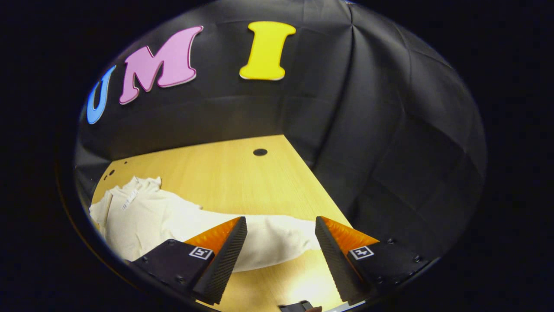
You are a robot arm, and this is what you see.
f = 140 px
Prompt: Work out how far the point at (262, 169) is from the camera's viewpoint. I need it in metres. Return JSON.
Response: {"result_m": 0.435}

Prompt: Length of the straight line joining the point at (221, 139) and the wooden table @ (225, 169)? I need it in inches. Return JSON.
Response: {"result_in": 9.0}

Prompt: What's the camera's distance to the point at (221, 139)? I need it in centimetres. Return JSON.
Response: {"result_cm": 59.0}

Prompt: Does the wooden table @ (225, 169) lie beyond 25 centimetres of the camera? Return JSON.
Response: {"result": true}

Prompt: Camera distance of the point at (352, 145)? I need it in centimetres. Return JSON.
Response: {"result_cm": 53.4}

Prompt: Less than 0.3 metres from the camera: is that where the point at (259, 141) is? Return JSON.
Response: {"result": false}

